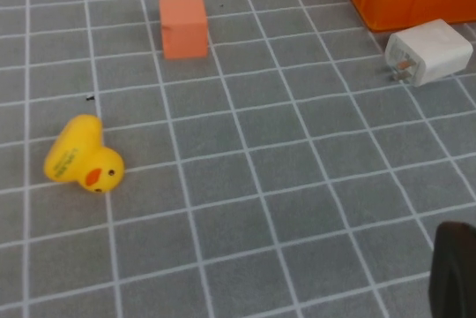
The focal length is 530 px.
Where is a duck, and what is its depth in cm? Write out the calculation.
Location: (78, 158)
Edge pixels: (55, 143), (123, 162)
Size in the image = sqrt((123 - 55)**2 + (162 - 143)**2) = 71 px
Physical size ~ 4.3 cm
Depth = focal length * physical size / size in the image = 530 * 4.3 / 71 = 32.1 cm
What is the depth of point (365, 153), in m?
0.40
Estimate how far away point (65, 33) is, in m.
0.46
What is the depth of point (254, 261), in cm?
32.9
